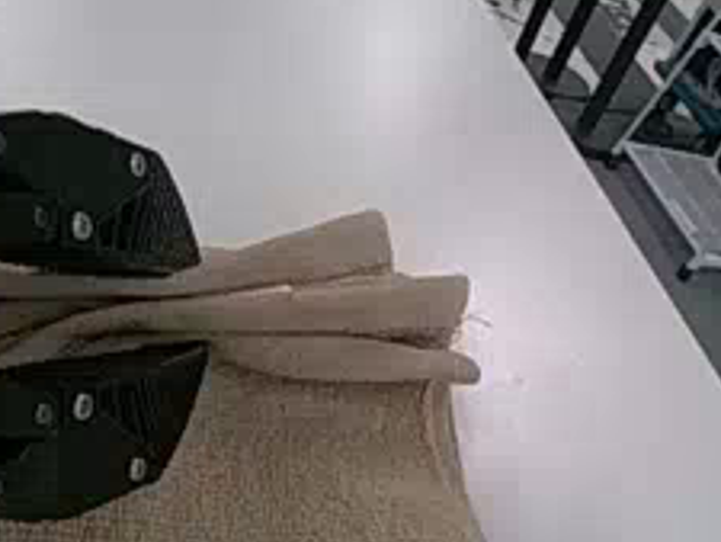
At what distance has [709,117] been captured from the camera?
7.761 feet

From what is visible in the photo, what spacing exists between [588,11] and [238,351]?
8.101ft

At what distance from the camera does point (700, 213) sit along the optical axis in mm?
2004

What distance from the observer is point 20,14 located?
39.2 centimetres

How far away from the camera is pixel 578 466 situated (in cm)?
27.2

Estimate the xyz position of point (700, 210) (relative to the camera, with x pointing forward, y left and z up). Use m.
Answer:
(2.025, -1.034, 0.187)

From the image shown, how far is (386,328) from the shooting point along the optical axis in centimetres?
24.7

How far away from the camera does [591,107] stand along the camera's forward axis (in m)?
2.253

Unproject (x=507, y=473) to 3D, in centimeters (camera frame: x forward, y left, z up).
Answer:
(26.0, -5.7, -7.8)

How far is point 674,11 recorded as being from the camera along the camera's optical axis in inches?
133.03

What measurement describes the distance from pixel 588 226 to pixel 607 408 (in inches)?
5.39

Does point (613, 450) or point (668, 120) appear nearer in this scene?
point (613, 450)

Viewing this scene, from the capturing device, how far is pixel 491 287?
0.337 m

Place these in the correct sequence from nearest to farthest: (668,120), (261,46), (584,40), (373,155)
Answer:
(373,155), (261,46), (668,120), (584,40)

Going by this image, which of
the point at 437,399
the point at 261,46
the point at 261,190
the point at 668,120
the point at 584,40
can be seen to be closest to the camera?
the point at 437,399

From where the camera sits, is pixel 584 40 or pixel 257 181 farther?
pixel 584 40

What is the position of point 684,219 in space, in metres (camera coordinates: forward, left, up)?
(1.949, -0.946, 0.151)

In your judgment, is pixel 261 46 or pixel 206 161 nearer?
pixel 206 161

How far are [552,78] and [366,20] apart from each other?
215.2cm

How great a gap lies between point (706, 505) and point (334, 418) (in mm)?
164

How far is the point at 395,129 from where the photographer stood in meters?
0.417

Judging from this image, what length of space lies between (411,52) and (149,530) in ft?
1.262

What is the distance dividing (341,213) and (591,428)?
15.5 centimetres
